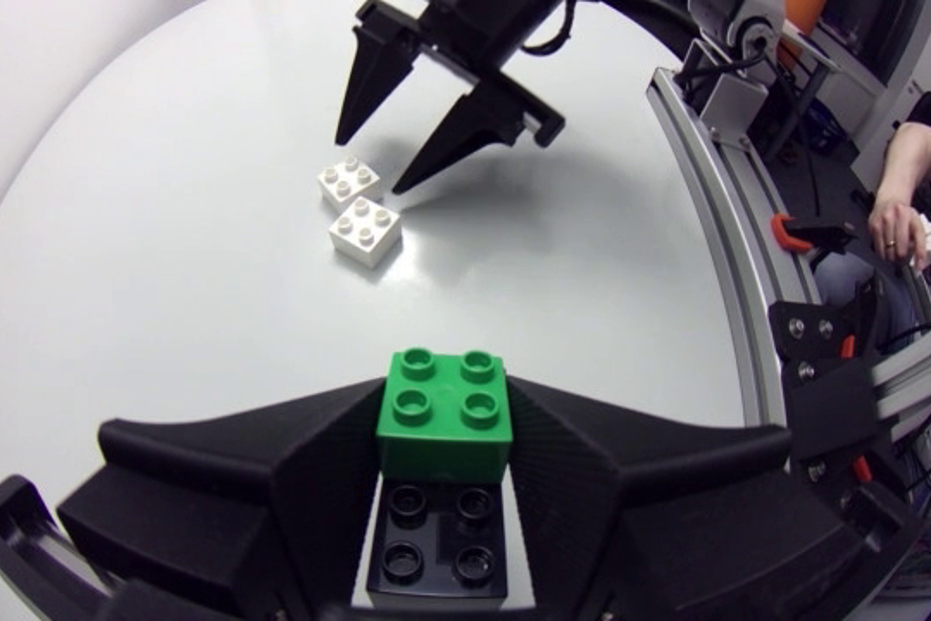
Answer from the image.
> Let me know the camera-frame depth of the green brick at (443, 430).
Approximately 3.3 in.
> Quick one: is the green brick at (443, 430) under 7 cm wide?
Yes.
